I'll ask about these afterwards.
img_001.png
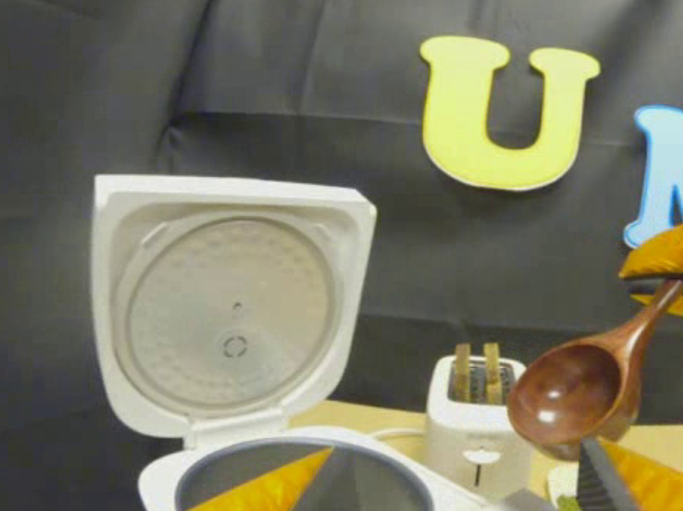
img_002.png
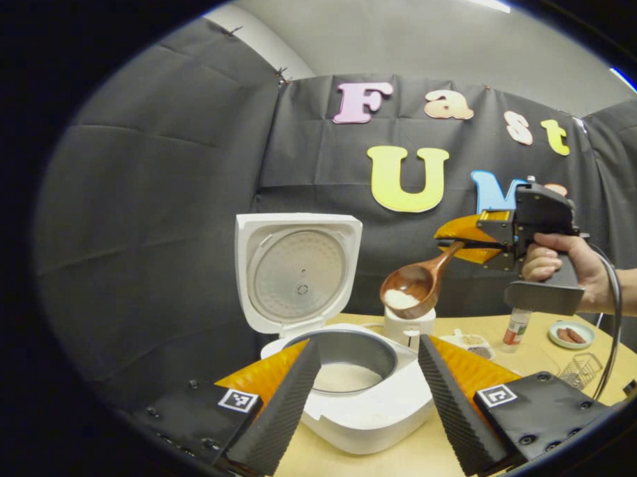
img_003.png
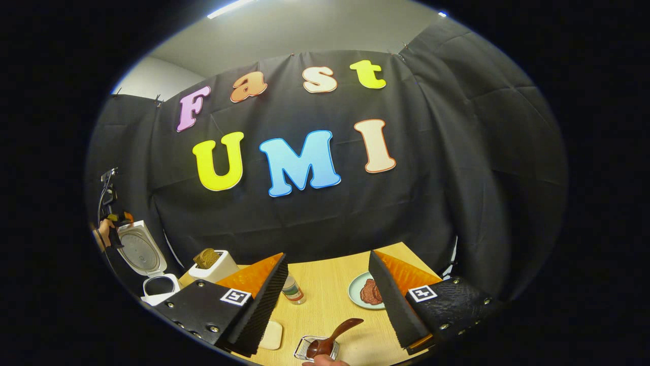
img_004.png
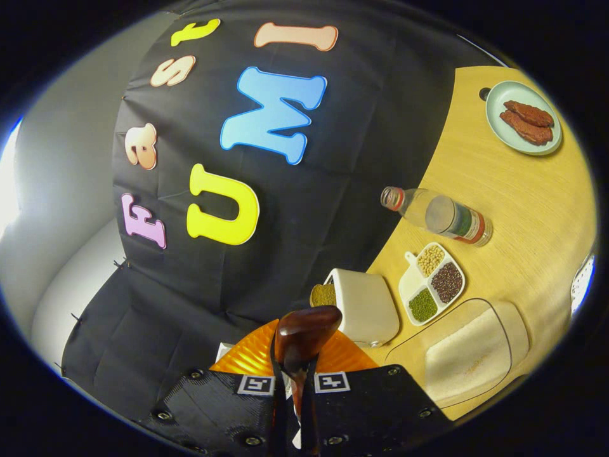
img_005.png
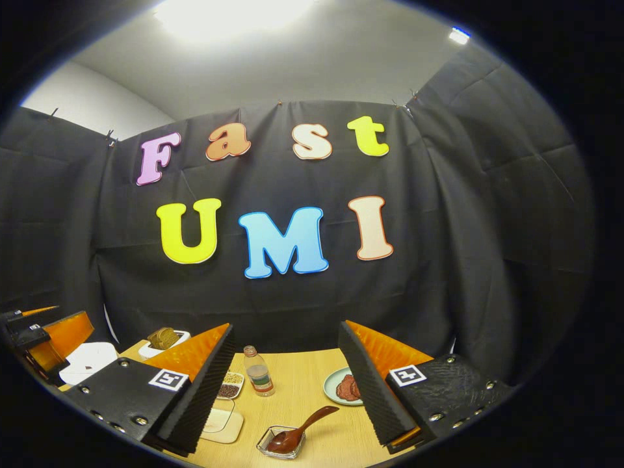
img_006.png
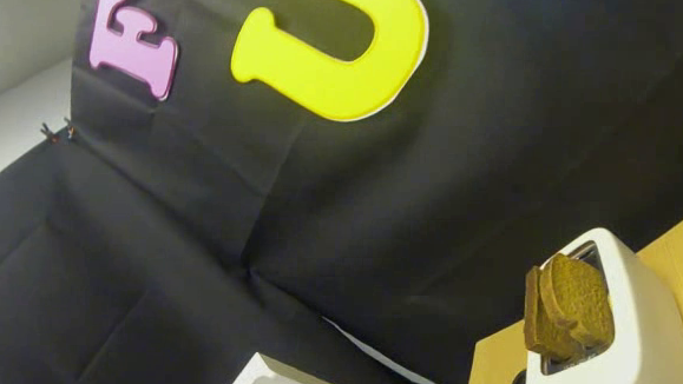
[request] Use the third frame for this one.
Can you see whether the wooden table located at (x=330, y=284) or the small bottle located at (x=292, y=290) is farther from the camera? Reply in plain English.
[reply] Seen from the camera, of the wooden table located at (x=330, y=284) and the small bottle located at (x=292, y=290) the further one is the wooden table.
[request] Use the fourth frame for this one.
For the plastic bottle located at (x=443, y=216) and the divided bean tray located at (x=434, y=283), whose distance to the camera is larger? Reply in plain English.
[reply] Looking at the plastic bottle located at (x=443, y=216) and the divided bean tray located at (x=434, y=283), the one further back is the divided bean tray.
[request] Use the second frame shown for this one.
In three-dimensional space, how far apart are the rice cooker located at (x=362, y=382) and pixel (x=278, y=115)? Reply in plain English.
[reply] distance from the rice cooker located at (x=362, y=382) to pixel (x=278, y=115) is roughly 1340 mm
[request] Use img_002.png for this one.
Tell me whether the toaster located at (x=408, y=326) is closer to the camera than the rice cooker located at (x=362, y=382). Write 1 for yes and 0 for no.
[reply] 0
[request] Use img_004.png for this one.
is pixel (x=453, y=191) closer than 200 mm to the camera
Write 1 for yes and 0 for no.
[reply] 0
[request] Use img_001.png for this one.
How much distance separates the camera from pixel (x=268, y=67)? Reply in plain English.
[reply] The distance between the lens and pixel (x=268, y=67) is 1000 mm.
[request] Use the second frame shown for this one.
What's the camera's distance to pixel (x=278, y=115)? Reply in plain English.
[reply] The distance between the lens and pixel (x=278, y=115) is 1041 mm.
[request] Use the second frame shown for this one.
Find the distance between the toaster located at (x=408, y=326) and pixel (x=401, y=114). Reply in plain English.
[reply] The toaster located at (x=408, y=326) and pixel (x=401, y=114) are 1038 mm apart.
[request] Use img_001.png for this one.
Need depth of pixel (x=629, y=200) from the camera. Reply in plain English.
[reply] The distance from the camera to pixel (x=629, y=200) is 854 mm.
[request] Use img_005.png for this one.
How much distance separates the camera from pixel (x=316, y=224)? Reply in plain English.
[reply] The depth of pixel (x=316, y=224) is 875 mm.
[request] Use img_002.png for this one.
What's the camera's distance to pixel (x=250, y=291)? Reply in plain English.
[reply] Measured from the camera, pixel (x=250, y=291) is 356 mm away.
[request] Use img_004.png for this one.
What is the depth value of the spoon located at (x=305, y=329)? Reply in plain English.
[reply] Seen from the camera, the spoon located at (x=305, y=329) lies at a depth of 77 mm.
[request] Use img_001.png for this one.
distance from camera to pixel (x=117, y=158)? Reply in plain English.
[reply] Pixel (x=117, y=158) sits 918 mm from the camera.
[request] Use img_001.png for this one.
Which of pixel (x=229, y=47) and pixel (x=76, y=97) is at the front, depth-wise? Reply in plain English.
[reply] Between pixel (x=229, y=47) and pixel (x=76, y=97), the one closer to the camera is pixel (x=76, y=97).
